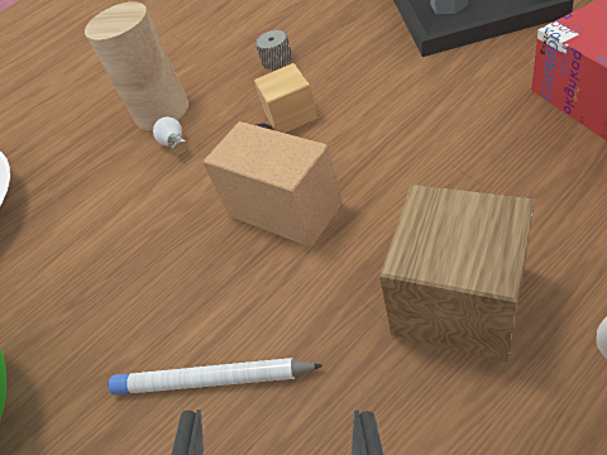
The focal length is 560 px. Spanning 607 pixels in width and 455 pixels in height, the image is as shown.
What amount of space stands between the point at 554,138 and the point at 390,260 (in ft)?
0.542

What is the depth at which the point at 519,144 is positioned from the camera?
34.8 cm

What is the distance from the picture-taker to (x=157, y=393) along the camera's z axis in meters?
0.291

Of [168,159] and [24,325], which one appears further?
[168,159]

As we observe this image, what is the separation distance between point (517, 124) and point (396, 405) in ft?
0.653

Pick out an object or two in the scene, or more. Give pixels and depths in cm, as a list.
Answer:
- bulb (170, 134): 40.3 cm
- block (286, 99): 38.2 cm
- box (276, 181): 29.9 cm
- cube (457, 269): 23.6 cm
- pen (210, 376): 28.0 cm
- cylinder (137, 63): 39.5 cm

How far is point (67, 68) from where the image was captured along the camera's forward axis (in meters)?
0.536

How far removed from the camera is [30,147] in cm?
46.4

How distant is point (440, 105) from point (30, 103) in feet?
1.222

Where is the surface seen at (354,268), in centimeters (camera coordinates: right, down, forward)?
(2.9, 2.3, 31.5)

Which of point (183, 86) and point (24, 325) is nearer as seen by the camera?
point (24, 325)

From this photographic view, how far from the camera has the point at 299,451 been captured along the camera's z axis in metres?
0.257

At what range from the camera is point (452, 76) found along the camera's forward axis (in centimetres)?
40.2

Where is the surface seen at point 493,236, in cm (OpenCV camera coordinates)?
(8.1, 0.4, 24.3)

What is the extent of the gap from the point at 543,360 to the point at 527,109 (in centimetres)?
17.5

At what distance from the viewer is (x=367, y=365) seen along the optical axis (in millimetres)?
277

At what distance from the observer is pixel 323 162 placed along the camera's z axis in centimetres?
31.0
